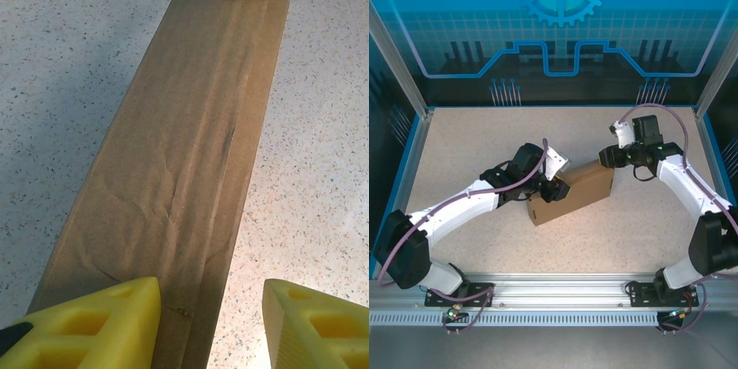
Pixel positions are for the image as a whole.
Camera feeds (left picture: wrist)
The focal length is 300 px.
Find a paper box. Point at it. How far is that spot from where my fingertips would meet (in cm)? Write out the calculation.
Where the fingertips would meet: pixel (210, 294), depth ≈ 9.3 cm
Paper box: pixel (190, 138), depth ≈ 11.7 cm
Ahead = object depth − fingertip depth = 11.7 − 9.3 = 2.4 cm
Right of the fingertips ≈ -0.7 cm
Down from the fingertips ≈ -5.2 cm
Straight-line distance = √(ahead² + right² + down²) = √(2.4² + (-0.7)² + (-5.2)²) = 5.8 cm
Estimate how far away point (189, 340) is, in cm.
9.2
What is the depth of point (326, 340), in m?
0.059
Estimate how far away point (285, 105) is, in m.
0.346
